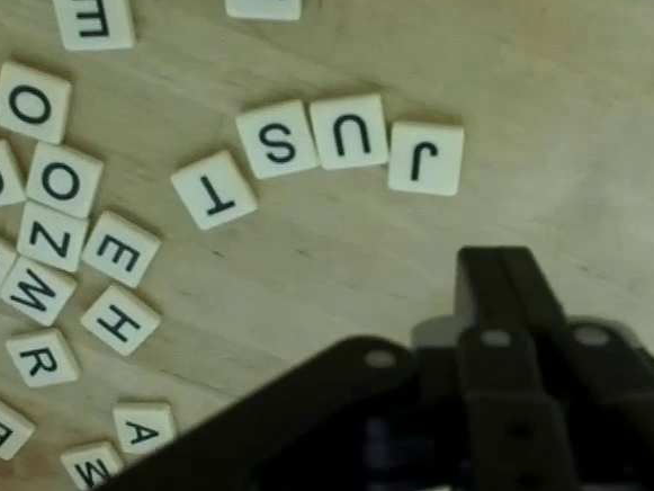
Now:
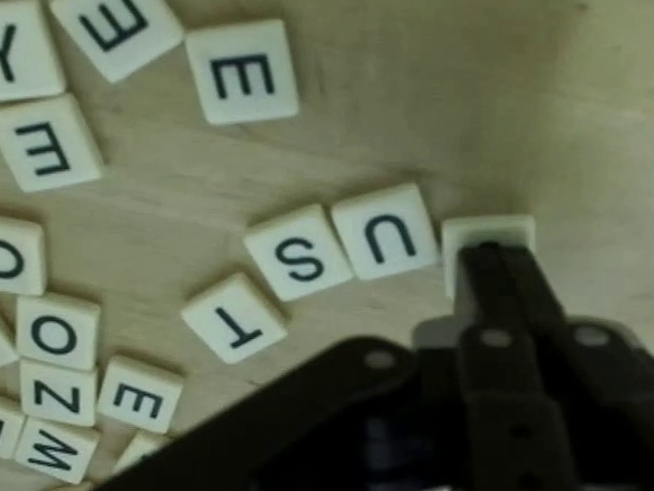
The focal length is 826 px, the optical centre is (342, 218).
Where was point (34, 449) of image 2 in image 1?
[18, 287]
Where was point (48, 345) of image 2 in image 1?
[54, 190]
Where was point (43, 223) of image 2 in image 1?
[73, 81]
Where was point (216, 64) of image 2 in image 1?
out of view
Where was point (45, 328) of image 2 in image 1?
[55, 174]
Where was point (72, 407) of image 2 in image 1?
[61, 251]
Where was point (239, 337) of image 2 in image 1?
[215, 205]
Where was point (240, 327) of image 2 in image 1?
[218, 196]
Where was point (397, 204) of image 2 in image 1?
[362, 107]
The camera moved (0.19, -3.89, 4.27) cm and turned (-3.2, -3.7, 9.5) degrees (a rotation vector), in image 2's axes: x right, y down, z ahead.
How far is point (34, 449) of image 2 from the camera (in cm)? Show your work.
In image 1: (18, 287)
Lens distortion: small
Corrected for the turn = (18, 287) rotated by (3.2, 3.7, -9.5) degrees = (91, 287)
Parallax in y = 287 - 449 = -162 px
Pixels from centre = 287 - 218 = 69 px
Depth = (focal length * move down - pixels from centre * move ahead) / parallax = (826 * (-3.89) - 69 * 4.27) / (-162) = (-3213.14 - 294.63) / (-162) = -3507.77 / (-162) = 21.7 cm
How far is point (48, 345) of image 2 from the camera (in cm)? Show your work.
In image 1: (54, 190)
Lens distortion: small
Corrected for the turn = (54, 190) rotated by (3.2, 3.7, -9.5) degrees = (107, 188)
Parallax in y = 188 - 345 = -157 px
Pixels from centre = 188 - 218 = -30 px
Depth = (focal length * move down - pixels from centre * move ahead) / parallax = (826 * (-3.89) - (-30) * 4.27) / (-157) = (-3213.14 - (-128.1)) / (-157) = -3085.04 / (-157) = 19.6 cm
